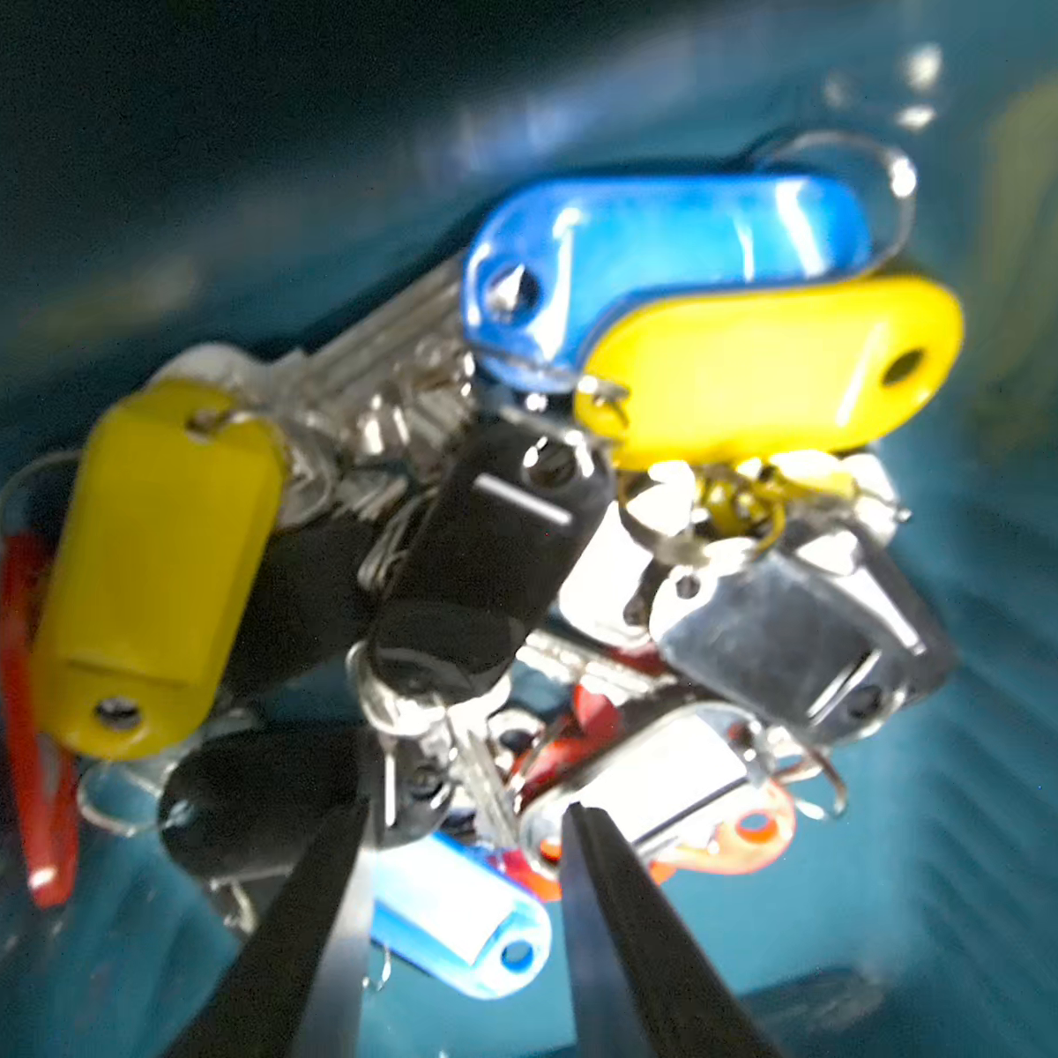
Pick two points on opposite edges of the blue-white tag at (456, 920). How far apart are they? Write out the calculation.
True span ≈ 2.3 cm
Opposite edges: (426, 973), (491, 862)
Apparent span = √((491 - 426)² + (973 - 862)²) = 129 px
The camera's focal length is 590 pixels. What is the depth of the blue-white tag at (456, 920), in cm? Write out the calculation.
Depth = focal length × true span / apparent span = 590 × 2.3 / 129 = 10.5 cm
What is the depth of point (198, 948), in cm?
11.3
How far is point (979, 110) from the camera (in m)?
0.068
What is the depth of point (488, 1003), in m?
0.151
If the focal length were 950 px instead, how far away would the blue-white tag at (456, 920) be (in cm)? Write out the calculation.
Depth = focal length × true span / apparent span = 950 × 2.3 / 129 = 16.9 cm
